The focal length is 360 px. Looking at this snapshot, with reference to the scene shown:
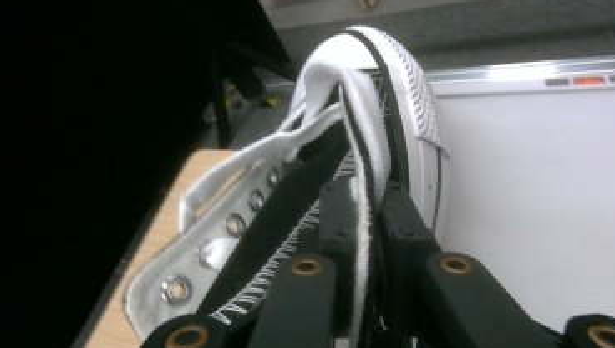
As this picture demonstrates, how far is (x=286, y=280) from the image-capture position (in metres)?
0.068

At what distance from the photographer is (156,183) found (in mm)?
1274

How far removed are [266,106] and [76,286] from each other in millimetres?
906

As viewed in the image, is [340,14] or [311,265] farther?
[340,14]

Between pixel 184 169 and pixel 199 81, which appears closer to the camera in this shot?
pixel 184 169

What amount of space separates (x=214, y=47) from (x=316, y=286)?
52.53 inches

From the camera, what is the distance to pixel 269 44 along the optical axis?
1.342 metres

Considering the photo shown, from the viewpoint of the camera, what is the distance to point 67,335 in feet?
3.521

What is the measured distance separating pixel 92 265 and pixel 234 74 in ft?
2.607

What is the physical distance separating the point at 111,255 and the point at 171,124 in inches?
18.24

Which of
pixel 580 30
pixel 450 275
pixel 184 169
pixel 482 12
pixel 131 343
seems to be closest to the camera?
pixel 450 275

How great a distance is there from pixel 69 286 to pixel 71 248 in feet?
0.381

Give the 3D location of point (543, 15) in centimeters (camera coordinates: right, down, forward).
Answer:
(77.2, -51.6, 115.0)

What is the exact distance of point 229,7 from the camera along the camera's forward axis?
122.3 centimetres

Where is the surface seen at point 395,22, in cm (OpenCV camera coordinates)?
(35.1, -60.3, 144.2)

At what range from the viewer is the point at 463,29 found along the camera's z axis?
1.269 metres

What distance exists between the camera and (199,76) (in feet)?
4.338

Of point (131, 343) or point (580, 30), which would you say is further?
point (580, 30)

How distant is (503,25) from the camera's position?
120.0cm

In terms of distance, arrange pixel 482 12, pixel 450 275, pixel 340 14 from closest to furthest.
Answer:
pixel 450 275 → pixel 482 12 → pixel 340 14

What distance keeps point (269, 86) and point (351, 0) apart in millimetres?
569

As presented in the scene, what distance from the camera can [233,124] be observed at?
1511 mm

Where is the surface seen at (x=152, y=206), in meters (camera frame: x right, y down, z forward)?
(-0.534, 0.113, 1.283)
